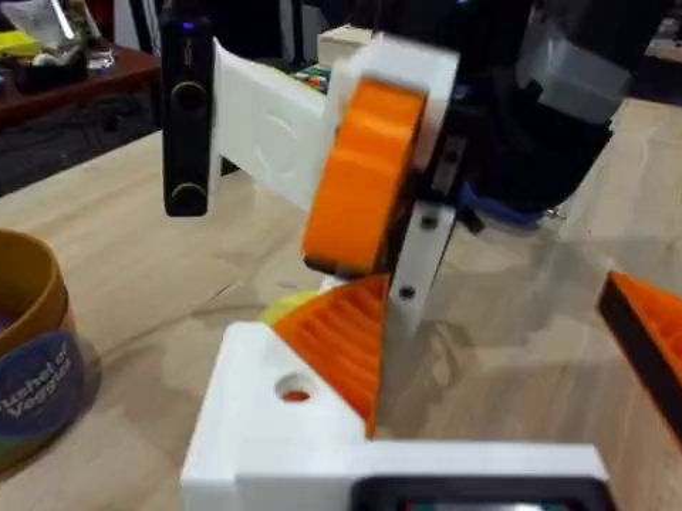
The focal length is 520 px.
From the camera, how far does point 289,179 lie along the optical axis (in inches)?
10.78

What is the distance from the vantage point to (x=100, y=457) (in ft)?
1.053

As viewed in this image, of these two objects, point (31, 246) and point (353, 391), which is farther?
point (31, 246)

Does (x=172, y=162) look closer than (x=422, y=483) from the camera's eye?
No

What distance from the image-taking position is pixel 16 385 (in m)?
0.285

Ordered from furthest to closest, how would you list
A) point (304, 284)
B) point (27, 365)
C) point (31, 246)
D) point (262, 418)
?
point (304, 284), point (31, 246), point (27, 365), point (262, 418)

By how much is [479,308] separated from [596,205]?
24.2 centimetres

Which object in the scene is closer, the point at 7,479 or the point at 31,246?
the point at 7,479

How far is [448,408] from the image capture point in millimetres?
346

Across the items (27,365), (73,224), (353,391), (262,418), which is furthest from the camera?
(73,224)

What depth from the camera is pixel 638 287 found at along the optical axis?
172 millimetres

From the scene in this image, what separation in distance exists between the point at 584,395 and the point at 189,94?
322 millimetres

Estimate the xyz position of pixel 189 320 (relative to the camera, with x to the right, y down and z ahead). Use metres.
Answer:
(-0.121, 0.052, 0.421)

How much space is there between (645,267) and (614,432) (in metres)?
0.206

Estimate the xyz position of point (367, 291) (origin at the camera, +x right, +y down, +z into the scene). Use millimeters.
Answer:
(9, 12, 173)

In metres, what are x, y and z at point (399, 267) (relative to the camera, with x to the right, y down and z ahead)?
(0.027, 0.006, 0.237)

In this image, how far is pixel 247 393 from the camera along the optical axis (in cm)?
13.1

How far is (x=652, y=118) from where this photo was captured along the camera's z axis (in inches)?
30.68

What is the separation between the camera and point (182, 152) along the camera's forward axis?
314 mm

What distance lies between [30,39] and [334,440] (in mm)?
1692

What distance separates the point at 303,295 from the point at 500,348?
160 mm

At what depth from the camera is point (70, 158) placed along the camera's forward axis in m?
2.764

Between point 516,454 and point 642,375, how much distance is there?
0.294 feet
